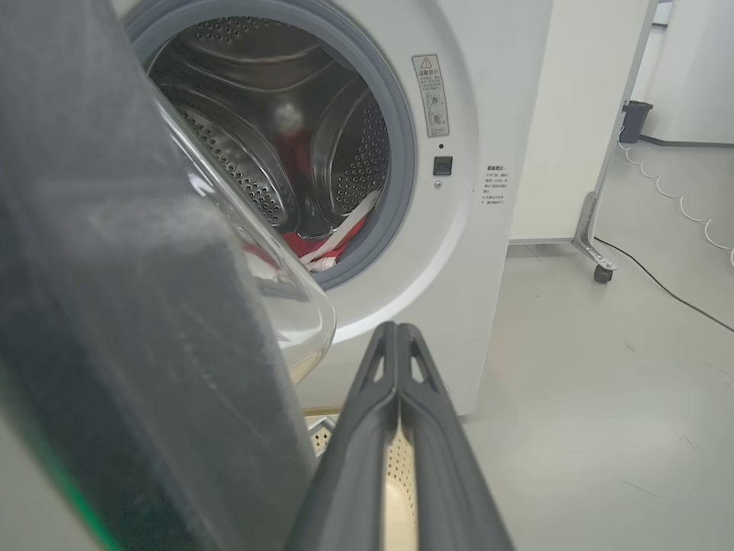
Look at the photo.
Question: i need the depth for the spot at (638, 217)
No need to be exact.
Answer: about 139 centimetres

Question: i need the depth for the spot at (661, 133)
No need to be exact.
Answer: about 235 centimetres

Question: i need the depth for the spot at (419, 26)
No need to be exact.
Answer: about 31 centimetres

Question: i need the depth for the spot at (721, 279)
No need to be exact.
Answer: about 102 centimetres

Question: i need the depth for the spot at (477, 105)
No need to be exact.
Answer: about 34 centimetres

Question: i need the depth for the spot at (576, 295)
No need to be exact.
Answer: about 95 centimetres

